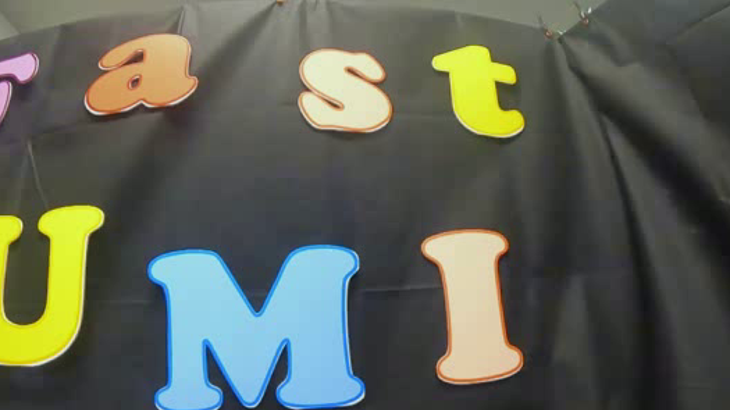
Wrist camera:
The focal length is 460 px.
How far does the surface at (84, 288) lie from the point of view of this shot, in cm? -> ~61.0 centimeters
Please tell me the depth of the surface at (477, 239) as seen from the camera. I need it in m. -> ~0.812 meters
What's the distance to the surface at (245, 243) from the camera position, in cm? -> ~72.1 centimeters
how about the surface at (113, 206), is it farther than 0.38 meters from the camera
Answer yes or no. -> yes
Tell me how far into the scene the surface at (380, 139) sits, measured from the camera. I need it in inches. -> ~34.0 inches
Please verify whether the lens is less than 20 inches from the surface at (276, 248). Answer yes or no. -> no
